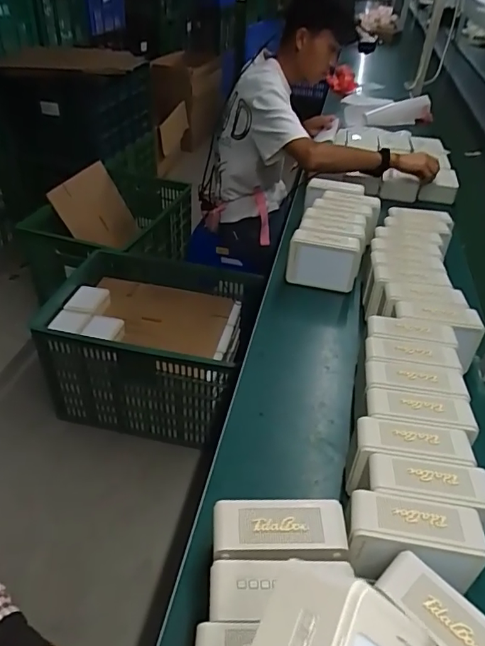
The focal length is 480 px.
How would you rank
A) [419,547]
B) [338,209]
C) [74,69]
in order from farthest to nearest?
[74,69] > [338,209] > [419,547]

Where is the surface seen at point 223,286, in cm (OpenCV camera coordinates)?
(-6.6, -13.2, 171.9)

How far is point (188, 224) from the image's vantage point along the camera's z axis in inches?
92.68

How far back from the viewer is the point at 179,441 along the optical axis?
1.604 meters

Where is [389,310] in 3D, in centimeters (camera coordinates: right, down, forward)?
(24.8, -2.1, 81.2)

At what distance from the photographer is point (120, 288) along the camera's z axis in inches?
68.46

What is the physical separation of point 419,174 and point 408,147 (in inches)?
15.15

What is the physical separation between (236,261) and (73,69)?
109.2 centimetres

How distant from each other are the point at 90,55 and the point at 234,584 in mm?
2226

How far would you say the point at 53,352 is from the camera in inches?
58.48

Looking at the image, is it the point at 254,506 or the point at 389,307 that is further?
the point at 389,307

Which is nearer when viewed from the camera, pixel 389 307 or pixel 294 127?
pixel 389 307

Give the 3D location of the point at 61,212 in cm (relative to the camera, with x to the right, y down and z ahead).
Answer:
(-86.0, -52.5, 228.5)

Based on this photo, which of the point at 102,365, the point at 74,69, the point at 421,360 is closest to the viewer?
the point at 421,360

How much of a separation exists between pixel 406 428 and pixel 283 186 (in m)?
1.277

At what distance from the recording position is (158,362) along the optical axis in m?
1.400

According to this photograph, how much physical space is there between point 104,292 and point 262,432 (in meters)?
1.126

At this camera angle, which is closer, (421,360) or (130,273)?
(421,360)

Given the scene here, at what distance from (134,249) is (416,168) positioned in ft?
3.657

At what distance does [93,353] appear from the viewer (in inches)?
57.20

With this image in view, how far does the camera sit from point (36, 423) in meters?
1.727

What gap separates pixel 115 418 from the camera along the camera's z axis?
1.658 metres

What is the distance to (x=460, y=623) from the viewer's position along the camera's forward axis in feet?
1.409
